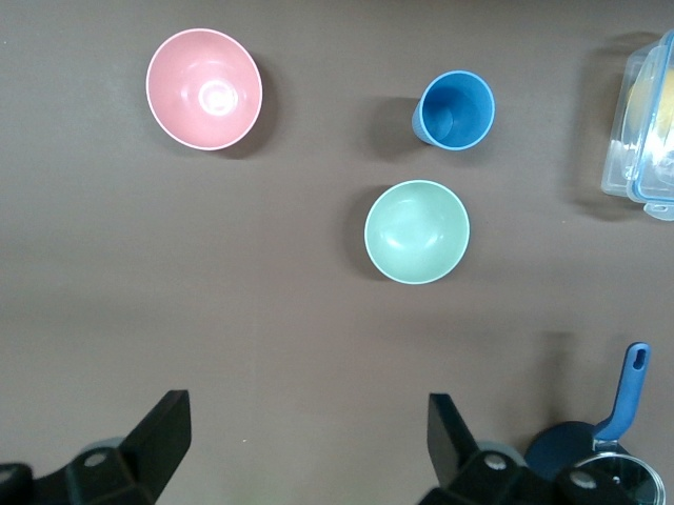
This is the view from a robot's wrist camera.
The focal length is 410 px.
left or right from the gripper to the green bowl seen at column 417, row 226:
right
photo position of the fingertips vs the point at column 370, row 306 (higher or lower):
lower
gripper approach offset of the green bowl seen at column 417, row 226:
411 mm
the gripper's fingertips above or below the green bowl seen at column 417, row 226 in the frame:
below
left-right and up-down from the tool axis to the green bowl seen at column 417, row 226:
right 123 mm and up 51 mm
